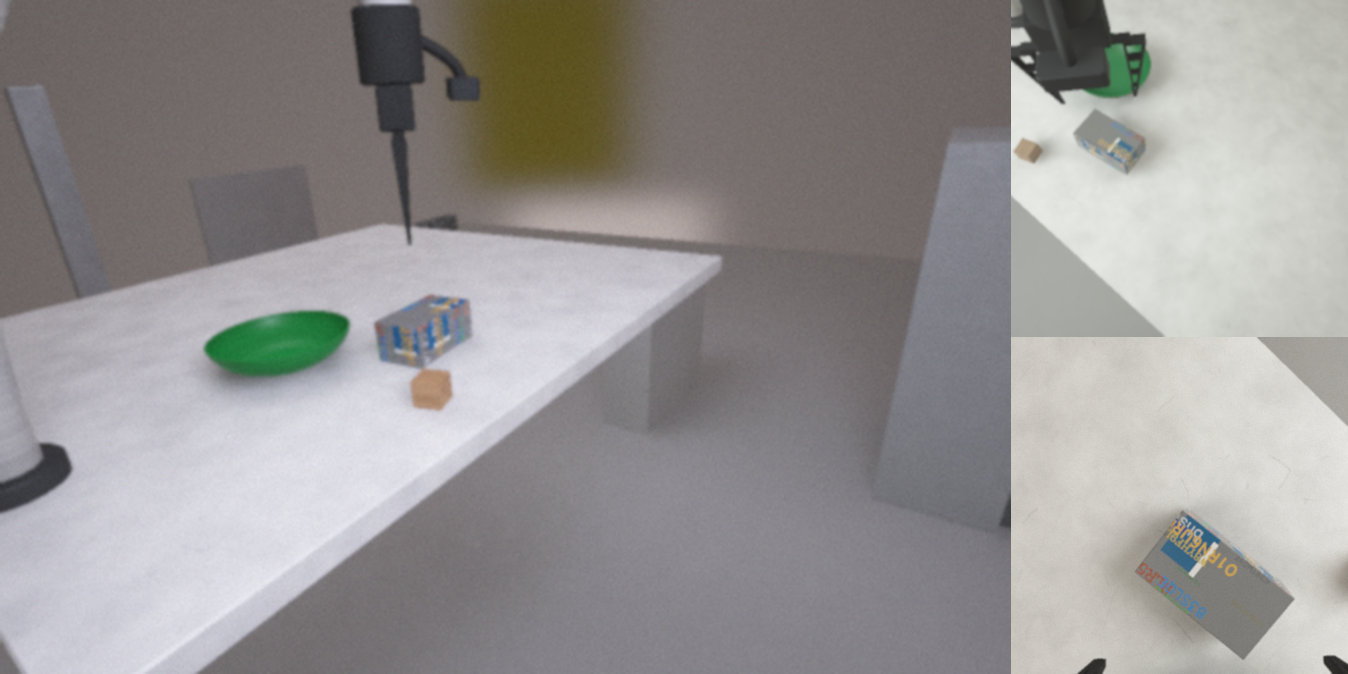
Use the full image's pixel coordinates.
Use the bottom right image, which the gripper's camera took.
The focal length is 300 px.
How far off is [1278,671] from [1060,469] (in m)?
0.307

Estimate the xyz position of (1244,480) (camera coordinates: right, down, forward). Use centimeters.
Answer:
(6.5, -2.5, 29.7)

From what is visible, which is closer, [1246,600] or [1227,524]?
[1246,600]

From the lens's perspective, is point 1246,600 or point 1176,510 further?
point 1176,510

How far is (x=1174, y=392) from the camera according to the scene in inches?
11.89

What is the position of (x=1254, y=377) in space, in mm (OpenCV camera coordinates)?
(75, -127, 293)

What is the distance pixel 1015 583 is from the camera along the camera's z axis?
12.90 inches

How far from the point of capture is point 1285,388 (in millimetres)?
290

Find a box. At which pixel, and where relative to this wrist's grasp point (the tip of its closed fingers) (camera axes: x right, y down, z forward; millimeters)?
(1215, 583), offset (13, -11, 102)

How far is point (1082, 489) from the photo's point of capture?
1.037 ft

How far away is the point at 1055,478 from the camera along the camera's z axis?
12.56 inches

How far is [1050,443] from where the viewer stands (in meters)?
0.319

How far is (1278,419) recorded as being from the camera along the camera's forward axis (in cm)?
29.1

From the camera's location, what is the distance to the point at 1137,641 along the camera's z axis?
12.36 inches

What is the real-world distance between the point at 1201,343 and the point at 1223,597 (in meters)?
0.246

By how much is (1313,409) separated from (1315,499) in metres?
0.088

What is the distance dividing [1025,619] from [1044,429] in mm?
205
